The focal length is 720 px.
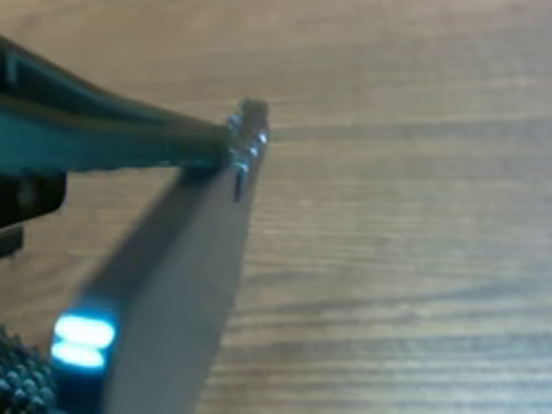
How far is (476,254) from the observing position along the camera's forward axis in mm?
367

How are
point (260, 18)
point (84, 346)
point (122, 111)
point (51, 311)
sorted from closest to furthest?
point (84, 346) → point (122, 111) → point (51, 311) → point (260, 18)

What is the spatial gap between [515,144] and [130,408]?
0.324 m

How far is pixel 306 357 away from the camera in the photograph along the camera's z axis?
0.355m

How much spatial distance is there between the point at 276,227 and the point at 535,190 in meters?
0.127

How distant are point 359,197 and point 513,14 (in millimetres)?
138

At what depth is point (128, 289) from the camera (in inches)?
3.95

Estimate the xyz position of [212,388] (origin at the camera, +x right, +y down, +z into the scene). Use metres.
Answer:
(-0.033, 0.092, 0.356)

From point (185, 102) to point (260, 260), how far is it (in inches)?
5.15

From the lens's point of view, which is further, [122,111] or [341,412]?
[341,412]

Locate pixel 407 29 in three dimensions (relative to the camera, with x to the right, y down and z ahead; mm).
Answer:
(73, -102, 453)

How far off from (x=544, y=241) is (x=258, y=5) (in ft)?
0.790

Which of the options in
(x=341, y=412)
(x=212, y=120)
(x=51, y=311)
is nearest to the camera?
(x=341, y=412)

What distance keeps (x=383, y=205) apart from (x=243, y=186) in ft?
0.695

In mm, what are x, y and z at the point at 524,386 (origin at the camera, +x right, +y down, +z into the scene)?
(105, 79, 329)

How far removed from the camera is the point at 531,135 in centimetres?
39.6

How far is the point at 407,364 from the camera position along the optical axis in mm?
344

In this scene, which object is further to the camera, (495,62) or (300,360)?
(495,62)

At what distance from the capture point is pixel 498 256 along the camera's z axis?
0.364 m

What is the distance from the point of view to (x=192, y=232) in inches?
5.21

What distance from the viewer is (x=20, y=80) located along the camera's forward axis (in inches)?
6.85

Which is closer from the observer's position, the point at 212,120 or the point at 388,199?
the point at 388,199

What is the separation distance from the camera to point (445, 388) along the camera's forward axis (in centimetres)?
33.5
